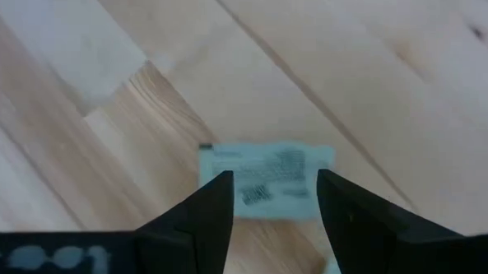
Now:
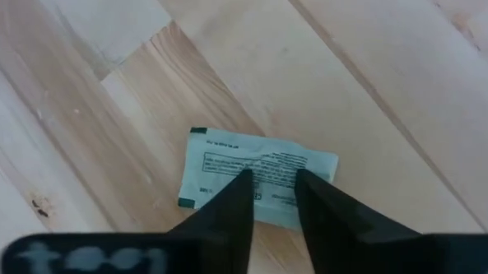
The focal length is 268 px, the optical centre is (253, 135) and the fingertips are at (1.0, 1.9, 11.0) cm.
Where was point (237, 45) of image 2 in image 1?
[206, 80]
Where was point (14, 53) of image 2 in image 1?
[3, 98]
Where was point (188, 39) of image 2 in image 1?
[163, 76]
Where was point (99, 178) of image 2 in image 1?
[83, 205]
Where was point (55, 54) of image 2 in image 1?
[41, 96]
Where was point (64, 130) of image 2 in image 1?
[50, 163]
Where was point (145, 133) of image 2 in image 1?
[125, 162]
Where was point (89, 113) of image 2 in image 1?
[73, 146]
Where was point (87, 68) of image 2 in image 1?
[71, 107]
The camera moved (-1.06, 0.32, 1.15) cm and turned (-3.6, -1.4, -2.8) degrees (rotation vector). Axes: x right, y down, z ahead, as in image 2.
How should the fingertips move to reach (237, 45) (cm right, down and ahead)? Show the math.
Match in image 1: (206, 80)
Lens distortion: small
Corrected for the turn = (206, 80) rotated by (3.6, 1.4, 2.8) degrees = (215, 60)
Disparity in x = 215 - 237 = -22 px
Pixels from centre = 215 - 253 = -38 px
Depth = (focal length × move right - pixels from centre × move ahead) / disparity = (268 × (-1.06) - (-38) × 1.15) / (-22) = (-284.08 - (-43.7)) / (-22) = -240.38 / (-22) = 10.9 cm
Right of the camera = (x - centre x) × depth / focal length = (237 - 253) × 10.9 / 268 = -0.7 cm
Down from the camera = (y - centre y) × depth / focal length = (45 - 135) × 10.9 / 268 = -3.7 cm
Offset = (right, down, depth) - fingertips = (-0.7, -3.7, 10.9) - (1.0, 1.9, 11.0) = (-1.7, -5.6, -0.1) cm
Would the fingertips close on that exact spot? no
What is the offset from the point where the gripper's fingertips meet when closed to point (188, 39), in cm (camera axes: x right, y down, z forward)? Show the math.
Match in image 1: (163, 76)
Lens distortion: small
Corrected for the turn = (163, 76) rotated by (3.6, 1.4, 2.8) degrees = (172, 54)
Disparity in x = 172 - 188 = -16 px
Pixels from centre = 172 - 253 = -81 px
Depth = (focal length × move right - pixels from centre × move ahead) / disparity = (268 × (-1.06) - (-81) × 1.15) / (-16) = (-284.08 - (-93.15)) / (-16) = -190.93 / (-16) = 11.9 cm
Right of the camera = (x - centre x) × depth / focal length = (188 - 253) × 11.9 / 268 = -2.9 cm
Down from the camera = (y - centre y) × depth / focal length = (39 - 135) × 11.9 / 268 = -4.3 cm
Offset = (right, down, depth) - fingertips = (-2.9, -4.3, 11.9) - (1.0, 1.9, 11.0) = (-3.9, -6.2, 0.9) cm
Would the fingertips close on that exact spot? no
